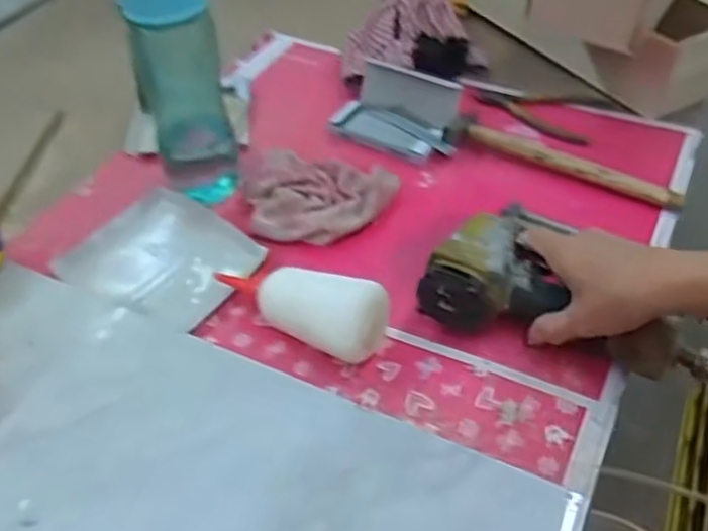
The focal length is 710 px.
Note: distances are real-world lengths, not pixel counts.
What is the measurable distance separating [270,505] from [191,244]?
291 mm

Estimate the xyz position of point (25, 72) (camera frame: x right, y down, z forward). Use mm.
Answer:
(-412, -243, 896)

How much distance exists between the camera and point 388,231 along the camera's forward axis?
683 mm

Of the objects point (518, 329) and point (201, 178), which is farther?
point (201, 178)

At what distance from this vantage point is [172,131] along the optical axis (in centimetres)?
71.4

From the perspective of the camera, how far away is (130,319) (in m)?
0.595

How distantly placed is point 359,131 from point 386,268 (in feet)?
0.695

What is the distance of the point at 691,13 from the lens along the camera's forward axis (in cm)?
86.0

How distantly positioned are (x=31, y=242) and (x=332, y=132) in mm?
333

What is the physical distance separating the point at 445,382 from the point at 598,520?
390 millimetres

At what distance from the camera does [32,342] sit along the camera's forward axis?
0.569 metres

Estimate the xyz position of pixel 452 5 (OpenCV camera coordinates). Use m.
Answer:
(0.140, -0.368, 1.010)

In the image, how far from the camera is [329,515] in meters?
0.466

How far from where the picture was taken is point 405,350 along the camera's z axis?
57.9cm

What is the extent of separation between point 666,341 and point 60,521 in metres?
0.439

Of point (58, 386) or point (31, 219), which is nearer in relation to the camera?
point (58, 386)

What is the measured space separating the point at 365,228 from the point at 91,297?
0.255 m

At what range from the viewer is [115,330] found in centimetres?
58.4

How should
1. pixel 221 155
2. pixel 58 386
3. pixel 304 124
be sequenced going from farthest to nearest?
pixel 304 124 → pixel 221 155 → pixel 58 386

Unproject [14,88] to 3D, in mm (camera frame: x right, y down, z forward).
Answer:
(-426, -222, 896)

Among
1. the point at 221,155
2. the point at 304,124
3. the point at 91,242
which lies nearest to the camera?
the point at 91,242

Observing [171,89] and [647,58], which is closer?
[171,89]

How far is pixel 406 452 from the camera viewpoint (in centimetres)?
49.6
